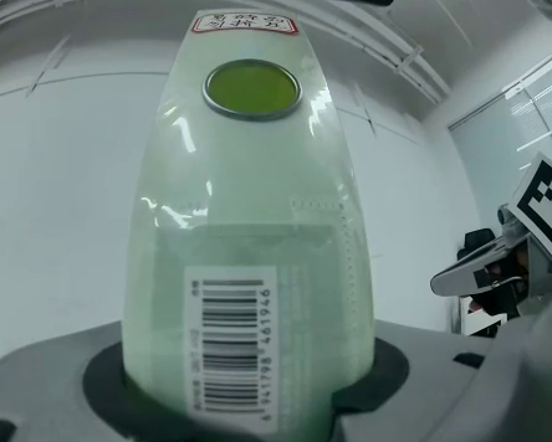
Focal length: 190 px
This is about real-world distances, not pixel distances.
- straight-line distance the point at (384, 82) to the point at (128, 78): 285 centimeters.
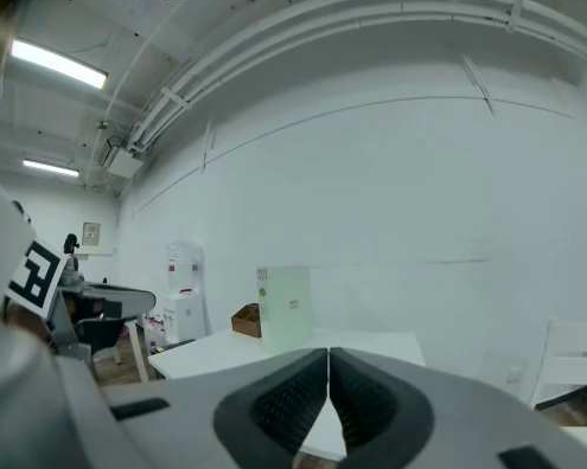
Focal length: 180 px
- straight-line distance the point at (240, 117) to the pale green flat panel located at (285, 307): 190 centimeters.
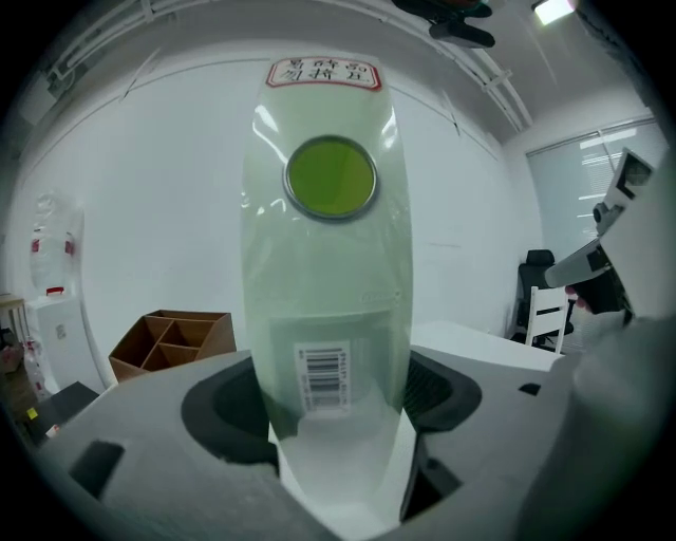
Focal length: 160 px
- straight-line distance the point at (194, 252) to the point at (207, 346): 44 centimeters.
